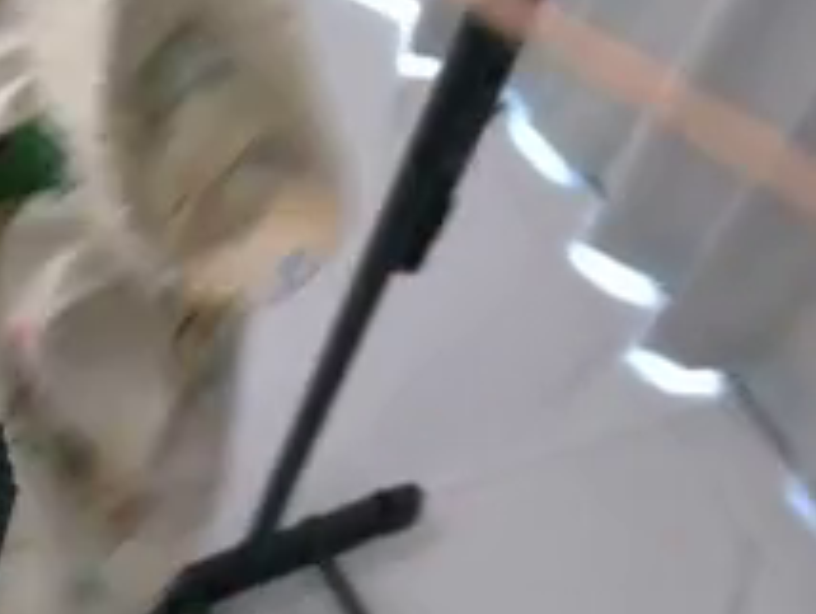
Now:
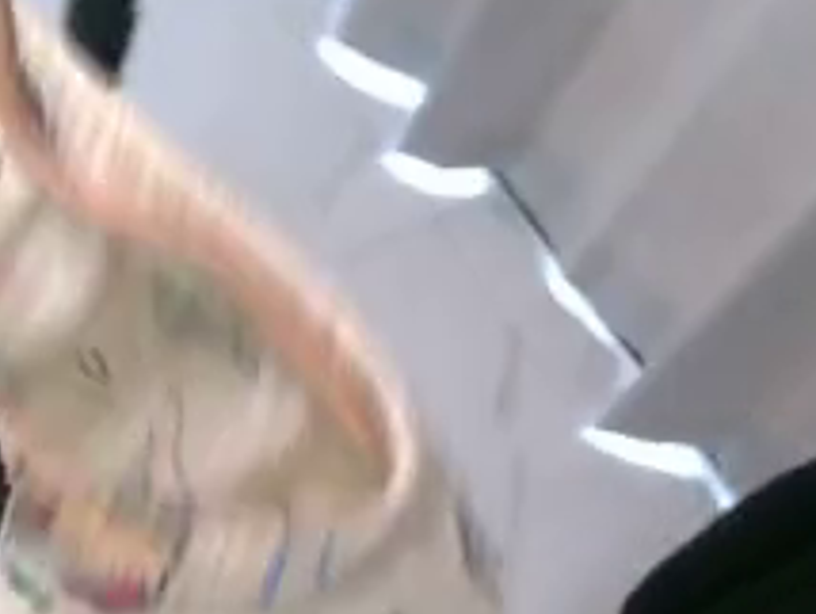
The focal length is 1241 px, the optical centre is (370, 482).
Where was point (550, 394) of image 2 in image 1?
[786, 609]
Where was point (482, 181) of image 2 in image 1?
[720, 383]
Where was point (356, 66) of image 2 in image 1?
[604, 269]
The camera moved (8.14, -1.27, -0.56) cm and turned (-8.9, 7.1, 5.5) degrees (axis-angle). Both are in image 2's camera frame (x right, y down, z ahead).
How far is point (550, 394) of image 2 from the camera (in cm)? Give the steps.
Match in image 1: (786, 609)
Lens distortion: small
Corrected for the turn = (786, 609) rotated by (8.9, -7.1, -5.5) degrees = (621, 383)
Shift in x = 621 - 550 = 71 px
Pixels from centre = 621 - 370 = 251 px
Depth = (focal length * move right - pixels from centre * move ahead) / shift = (1241 * 8.14 - 251 * (-0.56)) / 71 = (10101.74 - (-140.56)) / 71 = 10242.3 / 71 = 144.3 cm
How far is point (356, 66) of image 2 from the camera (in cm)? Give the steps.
Match in image 1: (604, 269)
Lens distortion: small
Corrected for the turn = (604, 269) rotated by (8.9, -7.1, -5.5) degrees = (422, 53)
Shift in x = 422 - 356 = 66 px
Pixels from centre = 422 - 370 = 52 px
Depth = (focal length * move right - pixels from centre * move ahead) / shift = (1241 * 8.14 - 52 * (-0.56)) / 66 = (10101.74 - (-29.12)) / 66 = 10130.86 / 66 = 153.5 cm
